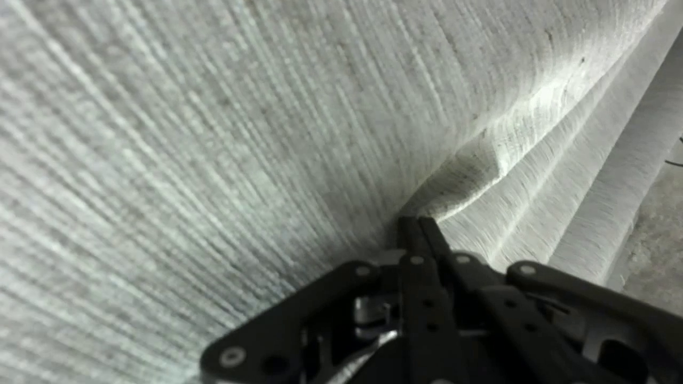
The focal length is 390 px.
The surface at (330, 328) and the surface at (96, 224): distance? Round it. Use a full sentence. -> Going straight from the surface at (330, 328) to the surface at (96, 224) covers 6 cm.
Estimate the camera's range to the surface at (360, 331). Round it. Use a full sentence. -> In this image, the depth of the surface at (360, 331) is roughly 12 cm.
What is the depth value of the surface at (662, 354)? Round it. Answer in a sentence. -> The distance from the camera to the surface at (662, 354) comes out to 9 cm.
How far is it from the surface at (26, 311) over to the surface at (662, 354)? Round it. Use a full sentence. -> The actual distance between the surface at (26, 311) and the surface at (662, 354) is close to 14 cm.
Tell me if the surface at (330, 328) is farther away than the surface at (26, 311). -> Yes
